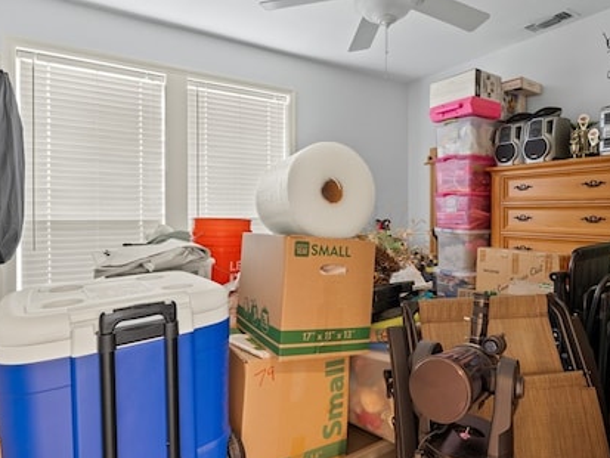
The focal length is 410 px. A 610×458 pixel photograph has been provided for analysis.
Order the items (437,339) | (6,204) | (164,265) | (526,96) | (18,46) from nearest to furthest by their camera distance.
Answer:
(437,339)
(164,265)
(6,204)
(18,46)
(526,96)

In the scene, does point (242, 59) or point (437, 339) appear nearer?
point (437, 339)

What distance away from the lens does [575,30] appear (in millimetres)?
3043

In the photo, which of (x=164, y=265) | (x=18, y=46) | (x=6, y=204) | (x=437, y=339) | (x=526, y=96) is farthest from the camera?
(x=526, y=96)

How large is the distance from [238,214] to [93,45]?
1662mm

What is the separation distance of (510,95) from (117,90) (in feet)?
10.5

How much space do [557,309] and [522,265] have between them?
138cm

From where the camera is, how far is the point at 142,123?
335cm

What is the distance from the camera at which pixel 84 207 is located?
318 cm

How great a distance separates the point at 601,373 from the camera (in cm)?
133

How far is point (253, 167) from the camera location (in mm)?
3838

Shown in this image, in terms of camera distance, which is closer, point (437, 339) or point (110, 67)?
point (437, 339)

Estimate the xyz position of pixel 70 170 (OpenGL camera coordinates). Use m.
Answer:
(-1.68, 0.43, -3.12)

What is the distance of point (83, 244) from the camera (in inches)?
126

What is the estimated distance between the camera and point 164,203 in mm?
3430

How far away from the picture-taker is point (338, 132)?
420 centimetres

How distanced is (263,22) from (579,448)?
322cm

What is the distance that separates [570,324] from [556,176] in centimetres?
211

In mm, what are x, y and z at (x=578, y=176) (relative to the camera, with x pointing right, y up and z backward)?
(1881, 360, -2696)

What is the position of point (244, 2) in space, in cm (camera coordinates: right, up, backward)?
(-41, 159, -291)

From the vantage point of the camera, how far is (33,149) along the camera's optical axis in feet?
9.81

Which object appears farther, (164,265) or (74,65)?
(74,65)

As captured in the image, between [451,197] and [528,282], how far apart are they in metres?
1.35
